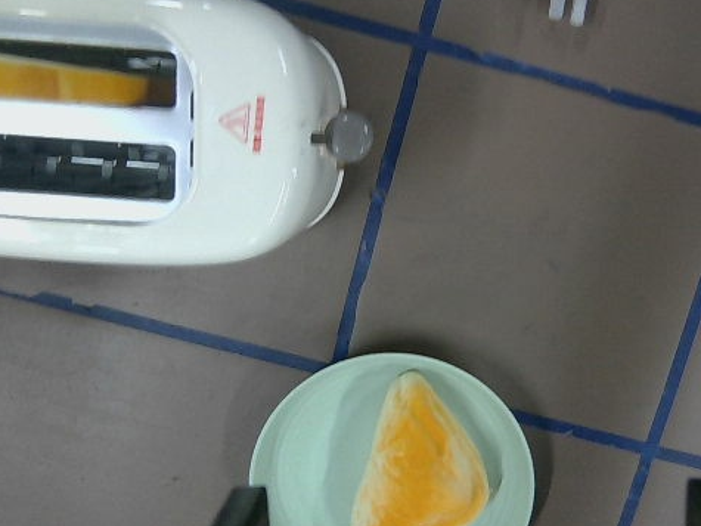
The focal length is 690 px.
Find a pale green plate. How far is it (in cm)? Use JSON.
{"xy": [312, 449], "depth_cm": 48.0}
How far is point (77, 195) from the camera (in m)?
0.307
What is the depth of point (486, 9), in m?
0.445
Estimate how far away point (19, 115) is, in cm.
29.9
